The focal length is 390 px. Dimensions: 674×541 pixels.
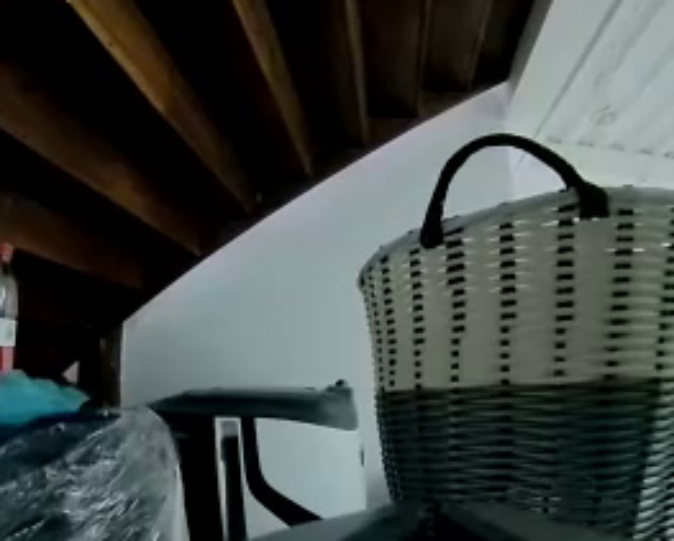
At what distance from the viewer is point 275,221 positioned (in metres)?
1.73

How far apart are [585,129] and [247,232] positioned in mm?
2146

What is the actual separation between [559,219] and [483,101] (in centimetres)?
181.1

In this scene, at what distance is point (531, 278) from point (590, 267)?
41mm

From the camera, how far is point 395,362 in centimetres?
33.8

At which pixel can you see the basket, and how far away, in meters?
(570, 370), 0.220 meters

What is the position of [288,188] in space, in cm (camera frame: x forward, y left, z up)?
(172.3, 21.7, 35.9)

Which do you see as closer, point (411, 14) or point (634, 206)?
point (634, 206)

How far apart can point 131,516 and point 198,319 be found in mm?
1305

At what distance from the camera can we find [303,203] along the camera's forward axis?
1.73 m

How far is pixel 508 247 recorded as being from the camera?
256 millimetres

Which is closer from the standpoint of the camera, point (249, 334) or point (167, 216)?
point (167, 216)

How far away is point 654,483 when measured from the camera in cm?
19.1

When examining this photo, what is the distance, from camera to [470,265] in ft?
0.91

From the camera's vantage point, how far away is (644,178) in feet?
7.55

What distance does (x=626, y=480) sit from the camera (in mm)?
196

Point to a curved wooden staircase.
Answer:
(201, 37)

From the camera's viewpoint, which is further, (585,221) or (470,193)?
(470,193)

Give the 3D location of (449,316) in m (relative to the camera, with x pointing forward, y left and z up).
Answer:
(0.287, -0.086, -0.035)
